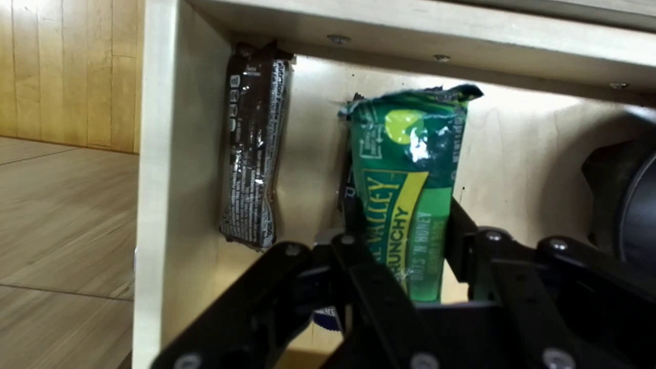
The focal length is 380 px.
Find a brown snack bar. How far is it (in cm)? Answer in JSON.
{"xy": [251, 149], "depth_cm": 22.7}
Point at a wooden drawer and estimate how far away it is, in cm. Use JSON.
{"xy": [154, 205], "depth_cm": 17.0}
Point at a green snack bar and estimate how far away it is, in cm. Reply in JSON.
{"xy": [405, 154], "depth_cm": 13.7}
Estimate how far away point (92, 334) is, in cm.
27.1
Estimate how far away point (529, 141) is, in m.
0.25
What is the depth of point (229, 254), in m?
0.26
